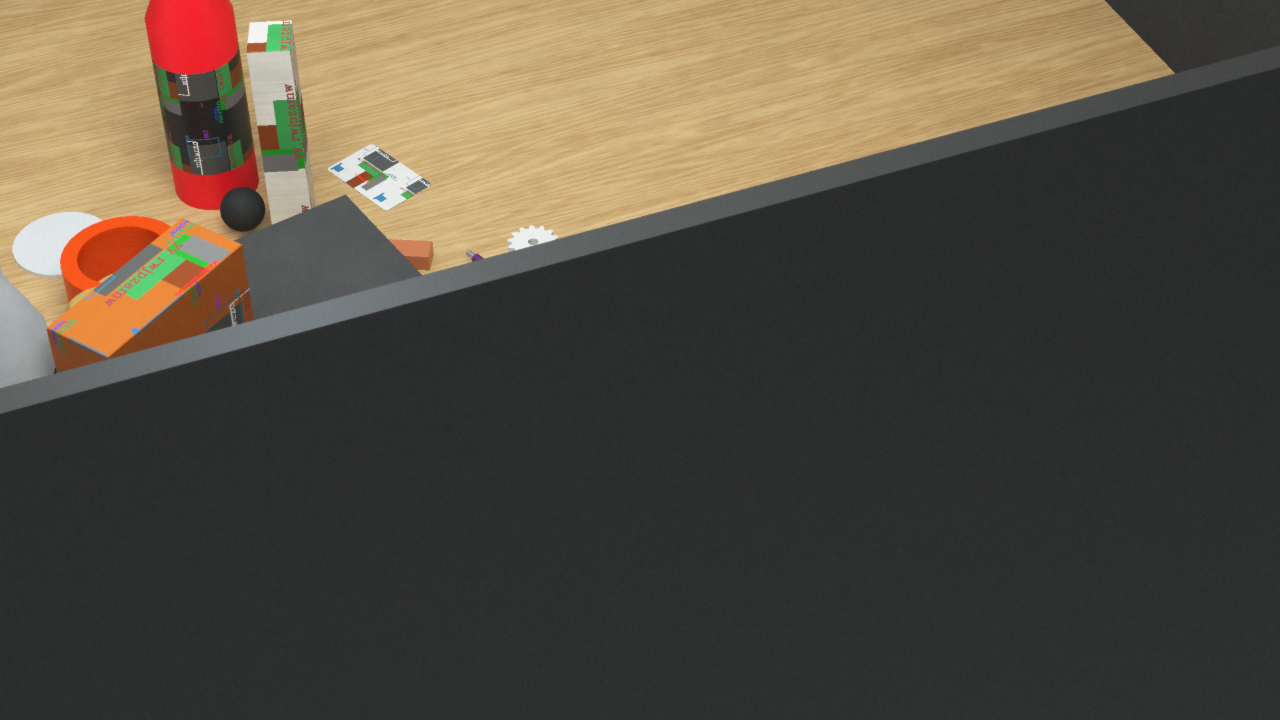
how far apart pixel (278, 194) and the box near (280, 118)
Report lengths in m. ~0.08 meters
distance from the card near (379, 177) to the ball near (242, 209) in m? ~0.14 meters
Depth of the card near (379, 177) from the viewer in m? ~2.25 meters
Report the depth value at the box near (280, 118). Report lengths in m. ~2.11 meters
